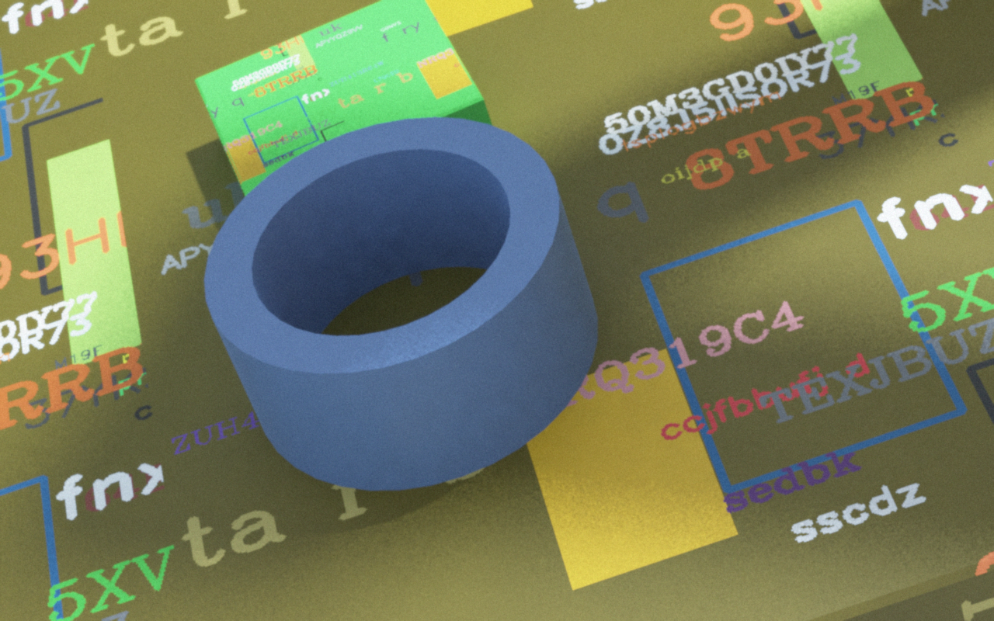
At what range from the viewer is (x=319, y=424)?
2.377 feet

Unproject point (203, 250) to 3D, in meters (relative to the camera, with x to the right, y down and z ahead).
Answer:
(-0.093, -0.019, 0.834)

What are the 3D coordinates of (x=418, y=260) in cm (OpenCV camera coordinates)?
(-2.4, -1.5, 79.8)

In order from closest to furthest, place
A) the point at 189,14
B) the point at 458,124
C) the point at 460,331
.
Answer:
the point at 460,331
the point at 458,124
the point at 189,14

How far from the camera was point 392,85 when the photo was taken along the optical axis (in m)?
0.83

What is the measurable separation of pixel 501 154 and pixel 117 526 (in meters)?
0.15

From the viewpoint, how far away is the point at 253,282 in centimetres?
74.2

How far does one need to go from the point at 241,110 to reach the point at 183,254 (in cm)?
4.9

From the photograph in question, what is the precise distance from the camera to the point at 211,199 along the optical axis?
852mm

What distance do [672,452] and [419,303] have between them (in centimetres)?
10.8

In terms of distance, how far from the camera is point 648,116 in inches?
32.52

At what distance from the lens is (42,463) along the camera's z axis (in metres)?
0.78

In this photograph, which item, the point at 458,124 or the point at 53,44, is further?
the point at 53,44

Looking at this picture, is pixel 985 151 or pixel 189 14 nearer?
pixel 985 151

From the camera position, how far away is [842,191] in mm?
778

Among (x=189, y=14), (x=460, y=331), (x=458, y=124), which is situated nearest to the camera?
(x=460, y=331)

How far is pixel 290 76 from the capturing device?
33.22 inches

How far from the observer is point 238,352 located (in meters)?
0.73

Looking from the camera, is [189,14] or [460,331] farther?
[189,14]

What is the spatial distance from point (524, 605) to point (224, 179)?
22.5 centimetres

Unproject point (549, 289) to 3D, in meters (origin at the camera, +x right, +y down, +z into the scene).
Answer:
(0.014, -0.006, 0.722)

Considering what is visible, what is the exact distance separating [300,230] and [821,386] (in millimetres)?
161

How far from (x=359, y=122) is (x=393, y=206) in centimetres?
4.6
